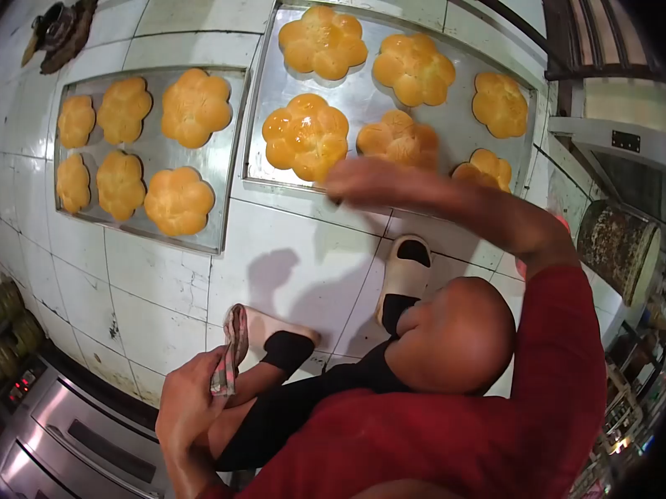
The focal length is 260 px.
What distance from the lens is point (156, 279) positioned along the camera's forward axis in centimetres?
62.4

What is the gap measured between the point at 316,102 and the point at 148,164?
444 mm

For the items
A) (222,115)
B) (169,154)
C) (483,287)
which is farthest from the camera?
(169,154)

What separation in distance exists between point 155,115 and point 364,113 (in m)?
0.506

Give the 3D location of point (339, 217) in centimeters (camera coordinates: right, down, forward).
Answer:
(1.6, -7.2, 58.5)

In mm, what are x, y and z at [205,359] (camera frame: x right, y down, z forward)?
(-159, 142, 274)

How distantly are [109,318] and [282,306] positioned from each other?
2.415 ft

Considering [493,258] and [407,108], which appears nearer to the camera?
[407,108]

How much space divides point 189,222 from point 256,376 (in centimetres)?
37.9

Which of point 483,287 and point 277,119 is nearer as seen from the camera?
point 483,287

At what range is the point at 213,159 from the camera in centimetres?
51.2

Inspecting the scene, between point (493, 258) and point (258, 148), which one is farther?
point (493, 258)

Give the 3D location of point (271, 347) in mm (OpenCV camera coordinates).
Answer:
(-153, 254, 615)

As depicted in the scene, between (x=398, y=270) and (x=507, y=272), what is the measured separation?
41.0 centimetres

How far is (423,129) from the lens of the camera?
0.477 metres

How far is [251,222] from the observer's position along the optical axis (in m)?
0.584

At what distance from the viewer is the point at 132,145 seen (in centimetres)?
48.1

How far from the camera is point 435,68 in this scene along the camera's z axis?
0.403 metres

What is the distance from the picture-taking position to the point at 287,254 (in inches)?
24.53

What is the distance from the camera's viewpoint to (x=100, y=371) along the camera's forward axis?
2.759 ft

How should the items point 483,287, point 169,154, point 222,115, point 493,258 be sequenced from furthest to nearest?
1. point 493,258
2. point 169,154
3. point 222,115
4. point 483,287

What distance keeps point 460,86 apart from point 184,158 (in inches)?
27.79

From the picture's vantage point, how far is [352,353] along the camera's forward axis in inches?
29.87
